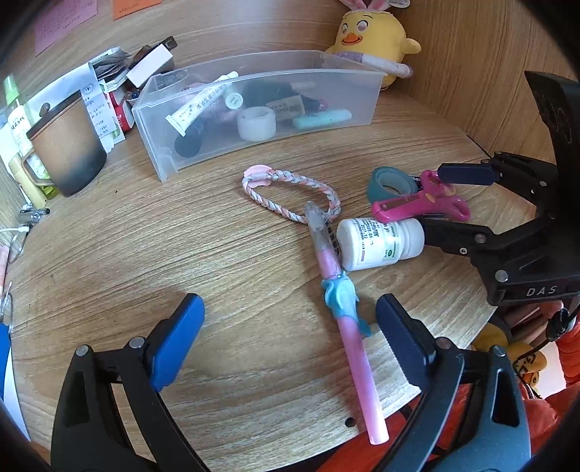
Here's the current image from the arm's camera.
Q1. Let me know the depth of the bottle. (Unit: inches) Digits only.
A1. 4.3

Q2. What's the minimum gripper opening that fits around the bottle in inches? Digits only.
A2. 1.0

